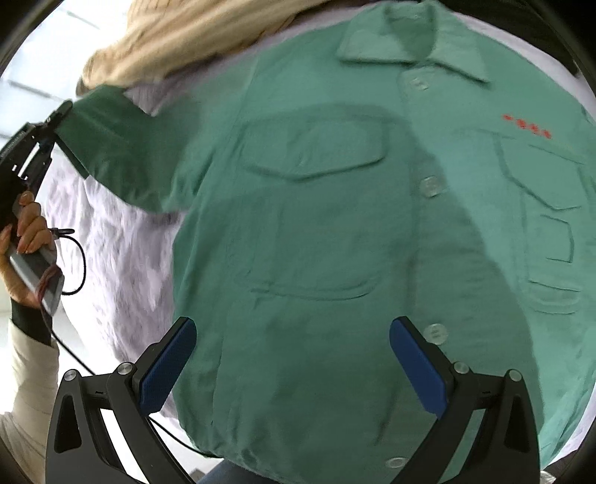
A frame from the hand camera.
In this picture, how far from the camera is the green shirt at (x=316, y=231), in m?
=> around 0.174 meters
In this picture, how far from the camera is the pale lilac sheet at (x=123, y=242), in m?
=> around 0.280 meters
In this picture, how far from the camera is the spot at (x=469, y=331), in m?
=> around 0.121 meters
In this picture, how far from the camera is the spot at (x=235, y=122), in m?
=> around 0.219 meters
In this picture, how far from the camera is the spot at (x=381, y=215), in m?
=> around 0.157 meters
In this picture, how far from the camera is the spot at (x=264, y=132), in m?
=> around 0.199 meters
